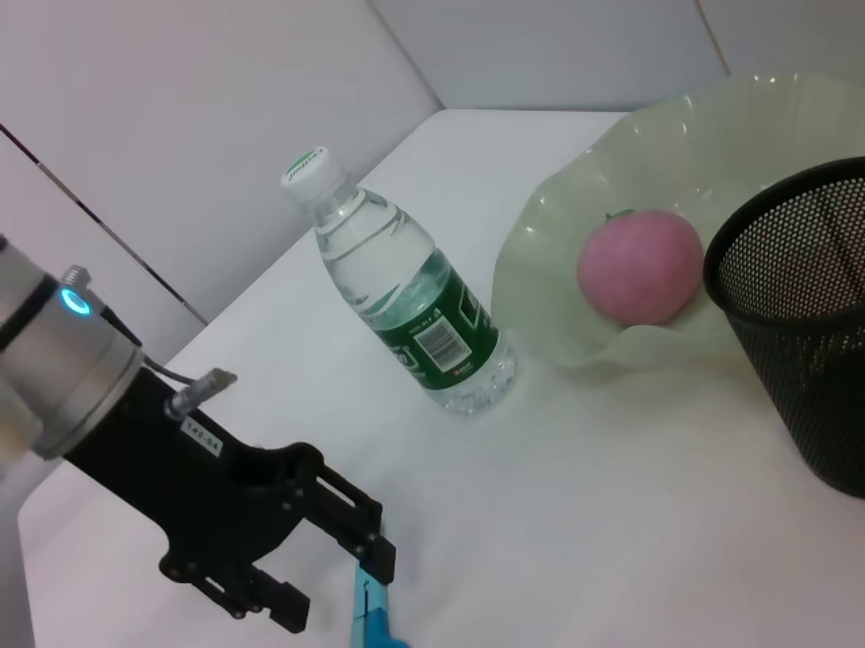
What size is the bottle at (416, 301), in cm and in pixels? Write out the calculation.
Actual size ≈ 17.9 cm
Opposite edges: (295, 164), (501, 396)
Size in the image = √((501 − 295)² + (396 − 164)²) = 310 px
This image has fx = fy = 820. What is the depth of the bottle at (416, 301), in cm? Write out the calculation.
Depth = focal length × actual size / size in the image = 820 × 17.9 / 310 = 47.3 cm
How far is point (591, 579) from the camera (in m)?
0.36
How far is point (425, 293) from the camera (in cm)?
44.4
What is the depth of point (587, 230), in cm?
50.9
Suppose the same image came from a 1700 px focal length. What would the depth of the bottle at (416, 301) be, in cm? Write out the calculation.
Depth = focal length × actual size / size in the image = 1700 × 17.9 / 310 = 98.2 cm
